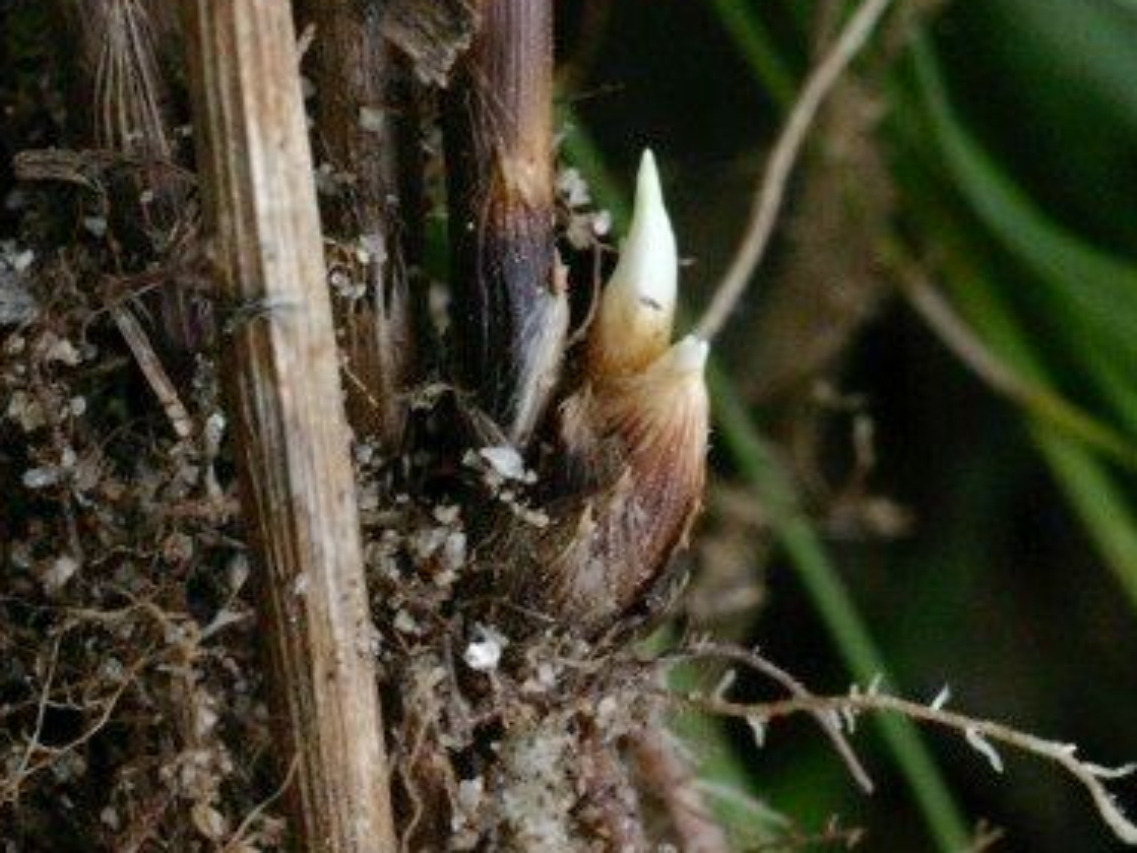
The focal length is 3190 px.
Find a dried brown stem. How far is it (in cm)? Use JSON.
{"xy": [797, 144], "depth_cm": 12.3}
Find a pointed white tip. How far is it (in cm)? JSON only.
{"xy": [641, 284], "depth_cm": 9.1}
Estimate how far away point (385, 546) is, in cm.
9.2
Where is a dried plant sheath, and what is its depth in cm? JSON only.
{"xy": [617, 446], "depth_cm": 9.2}
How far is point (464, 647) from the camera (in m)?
0.093
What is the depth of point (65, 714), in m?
0.095
